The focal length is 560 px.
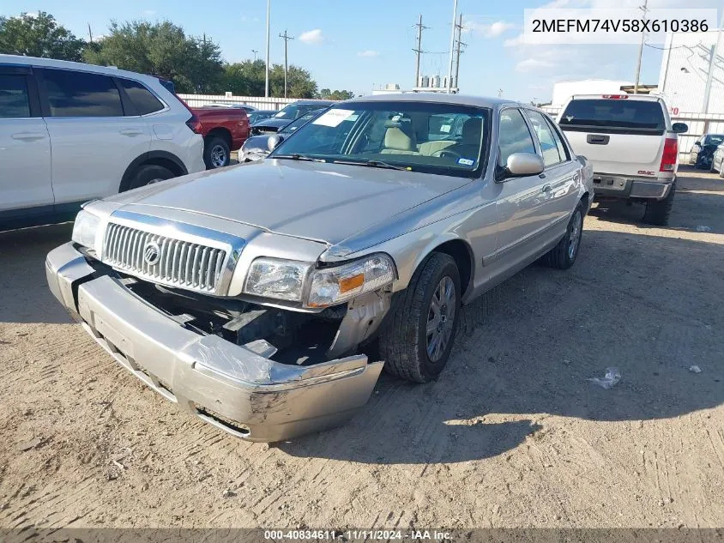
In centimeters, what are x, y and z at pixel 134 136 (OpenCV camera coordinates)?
(-236, -139, 576)

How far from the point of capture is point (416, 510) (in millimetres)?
2332

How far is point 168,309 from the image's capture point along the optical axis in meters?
2.85

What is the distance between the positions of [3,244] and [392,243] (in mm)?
4895

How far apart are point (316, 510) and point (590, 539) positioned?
1113 millimetres

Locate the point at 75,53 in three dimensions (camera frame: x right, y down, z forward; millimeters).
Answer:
(-25399, -19289, 49268)

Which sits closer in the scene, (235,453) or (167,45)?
(235,453)

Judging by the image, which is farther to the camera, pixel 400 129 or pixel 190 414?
pixel 400 129

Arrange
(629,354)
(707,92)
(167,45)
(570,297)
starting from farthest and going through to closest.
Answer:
(167,45), (707,92), (570,297), (629,354)

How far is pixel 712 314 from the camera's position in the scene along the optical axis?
4826 mm

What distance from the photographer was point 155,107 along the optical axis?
6146 millimetres

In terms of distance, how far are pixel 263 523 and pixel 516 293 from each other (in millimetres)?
3498

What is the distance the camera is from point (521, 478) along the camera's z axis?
101 inches

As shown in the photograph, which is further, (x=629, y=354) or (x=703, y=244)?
(x=703, y=244)

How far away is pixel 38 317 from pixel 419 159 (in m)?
2.92

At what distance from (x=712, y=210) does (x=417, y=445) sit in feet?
33.9

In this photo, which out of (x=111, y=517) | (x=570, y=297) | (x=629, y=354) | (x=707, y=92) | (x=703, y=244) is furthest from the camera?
(x=707, y=92)

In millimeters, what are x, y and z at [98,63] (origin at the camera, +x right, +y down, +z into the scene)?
(-22889, -18091, 48298)

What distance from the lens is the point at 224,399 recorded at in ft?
7.20

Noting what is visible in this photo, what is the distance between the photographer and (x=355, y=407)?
2.54 metres

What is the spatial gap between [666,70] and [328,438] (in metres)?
48.8

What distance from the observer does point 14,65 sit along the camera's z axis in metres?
5.05

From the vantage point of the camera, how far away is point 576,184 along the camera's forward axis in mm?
5588
